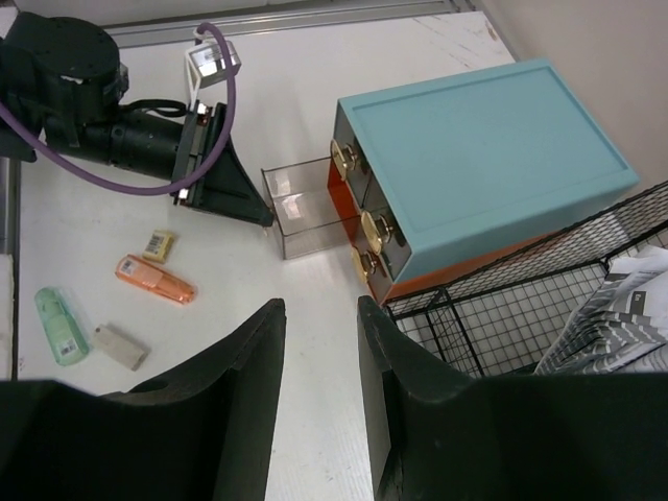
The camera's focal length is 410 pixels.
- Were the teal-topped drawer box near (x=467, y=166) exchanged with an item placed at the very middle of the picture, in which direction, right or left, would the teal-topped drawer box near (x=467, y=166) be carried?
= left
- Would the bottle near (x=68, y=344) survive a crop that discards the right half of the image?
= yes
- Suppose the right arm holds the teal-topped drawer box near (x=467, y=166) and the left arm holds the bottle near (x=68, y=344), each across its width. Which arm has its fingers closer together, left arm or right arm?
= left arm
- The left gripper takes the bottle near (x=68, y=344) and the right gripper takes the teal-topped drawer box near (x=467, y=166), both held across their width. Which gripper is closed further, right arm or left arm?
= left arm
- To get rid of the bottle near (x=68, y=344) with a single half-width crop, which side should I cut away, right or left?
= left
